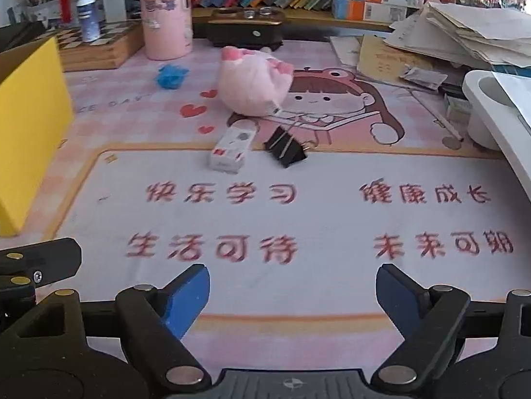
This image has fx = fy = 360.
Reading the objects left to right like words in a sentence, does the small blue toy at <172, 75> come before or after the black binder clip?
before
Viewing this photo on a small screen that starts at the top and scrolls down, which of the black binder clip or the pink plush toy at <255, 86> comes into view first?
the pink plush toy
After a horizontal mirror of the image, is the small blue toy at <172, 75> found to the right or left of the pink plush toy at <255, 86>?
right
